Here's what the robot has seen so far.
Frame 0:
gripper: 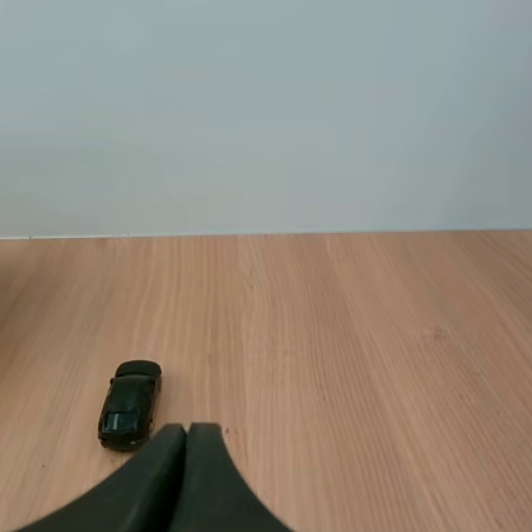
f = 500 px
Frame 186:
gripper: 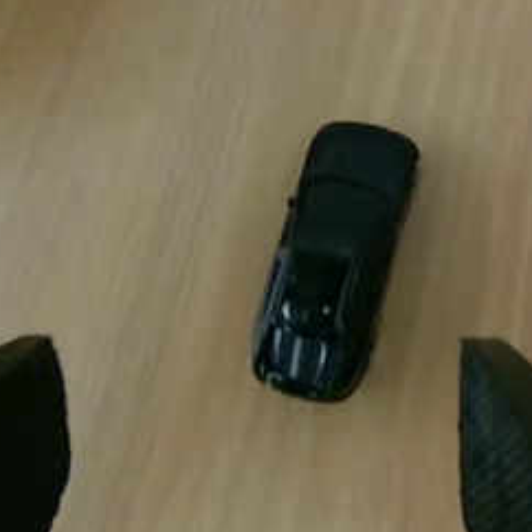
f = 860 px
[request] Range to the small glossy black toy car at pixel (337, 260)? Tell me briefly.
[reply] I'd estimate 0.194 metres.
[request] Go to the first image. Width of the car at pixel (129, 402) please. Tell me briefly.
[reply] roughly 0.027 metres
